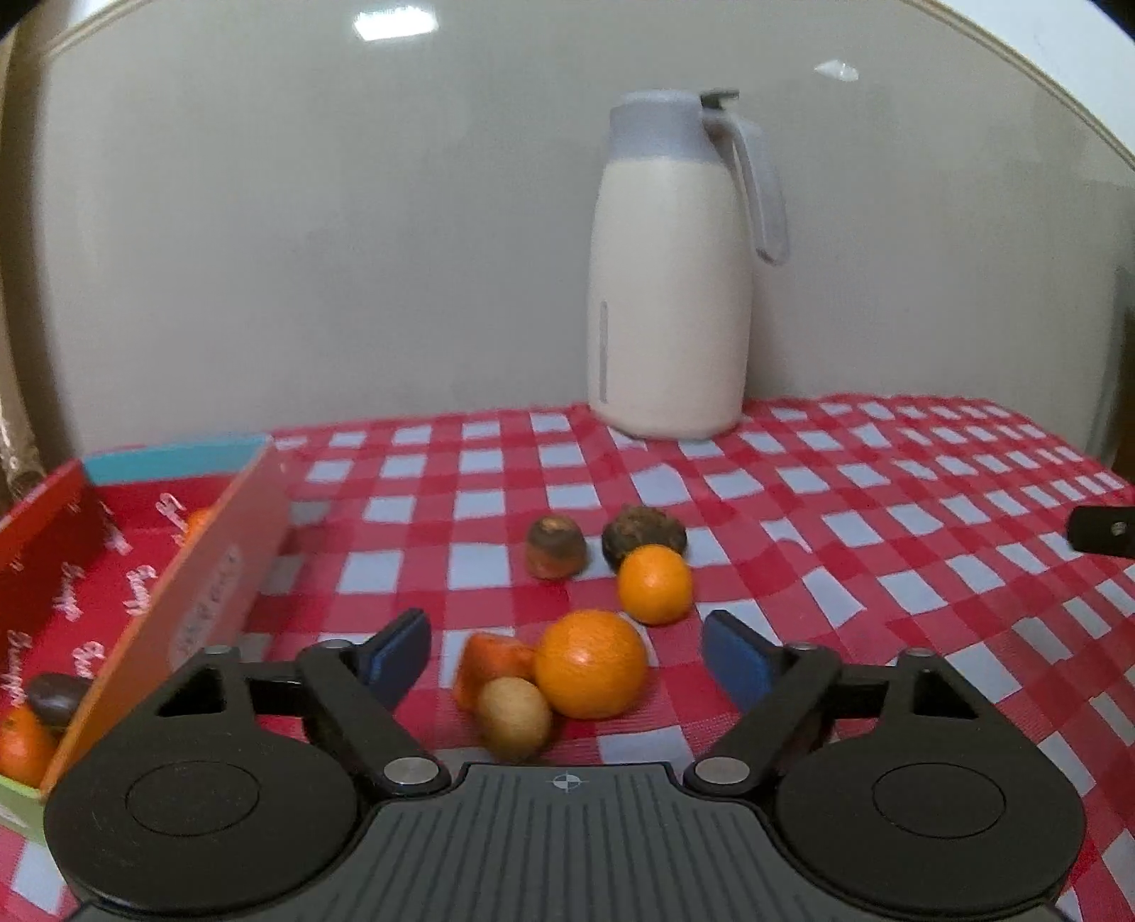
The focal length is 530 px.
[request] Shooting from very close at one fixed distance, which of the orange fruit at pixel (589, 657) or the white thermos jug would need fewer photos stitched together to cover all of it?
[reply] the orange fruit
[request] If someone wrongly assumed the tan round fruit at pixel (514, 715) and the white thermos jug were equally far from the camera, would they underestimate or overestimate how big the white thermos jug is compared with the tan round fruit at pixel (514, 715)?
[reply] underestimate
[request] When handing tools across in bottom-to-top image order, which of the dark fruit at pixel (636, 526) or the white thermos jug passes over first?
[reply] the dark fruit
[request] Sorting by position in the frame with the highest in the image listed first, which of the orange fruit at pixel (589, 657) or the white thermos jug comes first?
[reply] the white thermos jug
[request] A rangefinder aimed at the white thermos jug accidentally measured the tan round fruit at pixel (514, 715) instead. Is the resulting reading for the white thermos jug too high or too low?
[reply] too low
